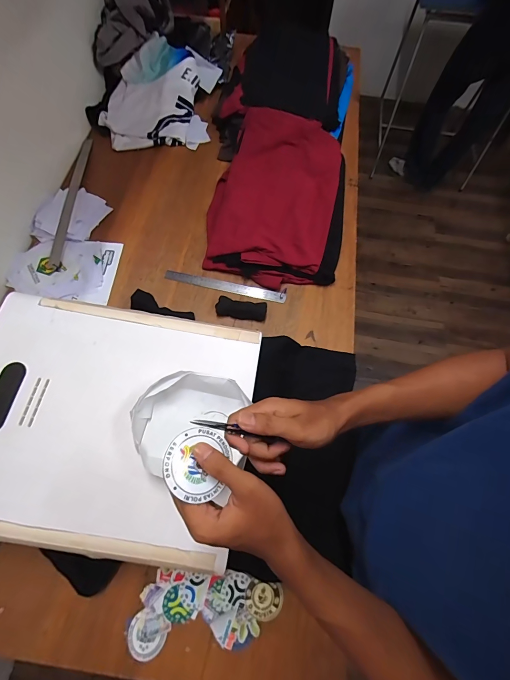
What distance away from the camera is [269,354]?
0.73 meters

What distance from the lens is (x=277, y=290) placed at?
84.2 cm

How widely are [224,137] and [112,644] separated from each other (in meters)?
1.29

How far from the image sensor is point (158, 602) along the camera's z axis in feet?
1.88

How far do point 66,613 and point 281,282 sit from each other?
822 millimetres

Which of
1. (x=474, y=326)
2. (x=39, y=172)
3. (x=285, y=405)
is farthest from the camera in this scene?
(x=474, y=326)

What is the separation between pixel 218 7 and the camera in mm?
1236

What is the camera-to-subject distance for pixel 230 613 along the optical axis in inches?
22.36

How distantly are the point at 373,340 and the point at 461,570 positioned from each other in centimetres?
143.4

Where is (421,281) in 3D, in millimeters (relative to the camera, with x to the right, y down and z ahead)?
(966, -339, 1826)

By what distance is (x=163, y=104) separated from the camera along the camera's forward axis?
3.483 ft

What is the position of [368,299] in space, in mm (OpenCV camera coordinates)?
(629, -223, 1743)

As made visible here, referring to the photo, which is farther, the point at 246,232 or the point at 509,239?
the point at 509,239

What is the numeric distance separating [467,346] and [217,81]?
1683mm

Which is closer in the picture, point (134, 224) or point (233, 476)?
point (233, 476)

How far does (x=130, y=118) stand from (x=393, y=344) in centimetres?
149.1

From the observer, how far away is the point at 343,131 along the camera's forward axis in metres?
1.07

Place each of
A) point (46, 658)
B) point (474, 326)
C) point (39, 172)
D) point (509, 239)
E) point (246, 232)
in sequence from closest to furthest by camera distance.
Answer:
point (46, 658) < point (246, 232) < point (39, 172) < point (474, 326) < point (509, 239)

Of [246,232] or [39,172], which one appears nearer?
[246,232]

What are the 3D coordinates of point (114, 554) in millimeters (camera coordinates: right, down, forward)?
(-211, 322, 472)

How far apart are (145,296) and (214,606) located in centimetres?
66.3

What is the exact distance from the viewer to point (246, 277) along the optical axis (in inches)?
33.16

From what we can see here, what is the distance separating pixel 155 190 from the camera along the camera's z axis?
3.120 feet
